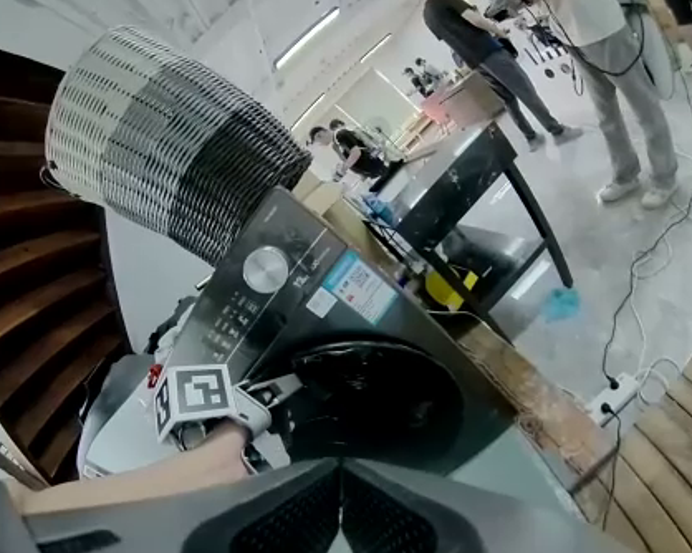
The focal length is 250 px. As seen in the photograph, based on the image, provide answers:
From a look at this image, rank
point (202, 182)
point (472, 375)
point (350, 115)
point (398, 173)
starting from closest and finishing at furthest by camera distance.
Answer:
point (202, 182)
point (472, 375)
point (398, 173)
point (350, 115)

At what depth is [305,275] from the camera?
1.200 ft

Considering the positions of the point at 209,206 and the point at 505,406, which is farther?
the point at 505,406

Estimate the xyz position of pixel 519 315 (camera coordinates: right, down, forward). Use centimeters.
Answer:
(88.6, 16.6, 111.9)

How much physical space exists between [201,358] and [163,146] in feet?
1.139

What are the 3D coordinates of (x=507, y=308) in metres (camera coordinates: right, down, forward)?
(0.877, 0.145, 1.214)

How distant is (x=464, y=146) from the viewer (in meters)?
0.743

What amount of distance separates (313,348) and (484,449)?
0.609 metres

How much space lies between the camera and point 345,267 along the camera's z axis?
37.2 cm

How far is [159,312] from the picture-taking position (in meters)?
1.573

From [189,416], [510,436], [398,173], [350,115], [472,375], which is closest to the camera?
[189,416]

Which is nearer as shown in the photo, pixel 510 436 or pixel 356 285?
pixel 356 285

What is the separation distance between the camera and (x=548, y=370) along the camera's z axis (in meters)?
0.795

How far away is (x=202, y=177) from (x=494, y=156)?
83.2 cm

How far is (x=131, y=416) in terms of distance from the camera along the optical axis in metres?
0.568

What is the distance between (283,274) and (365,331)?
0.158m

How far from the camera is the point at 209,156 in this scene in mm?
354

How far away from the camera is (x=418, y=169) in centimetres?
114.0

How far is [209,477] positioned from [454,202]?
0.874 meters

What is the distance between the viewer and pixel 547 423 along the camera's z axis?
18.76 inches

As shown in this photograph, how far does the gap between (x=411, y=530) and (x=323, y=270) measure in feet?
1.095

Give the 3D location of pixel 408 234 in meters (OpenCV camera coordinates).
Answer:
(0.195, -0.137, 0.790)
